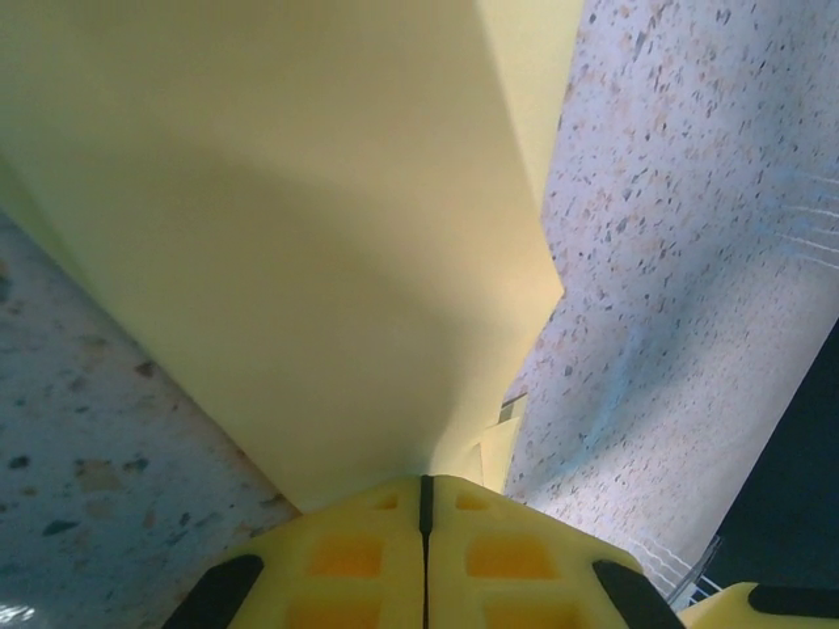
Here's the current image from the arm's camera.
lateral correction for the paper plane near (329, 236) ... left
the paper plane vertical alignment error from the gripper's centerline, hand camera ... up 54 millimeters
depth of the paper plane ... 60 millimeters
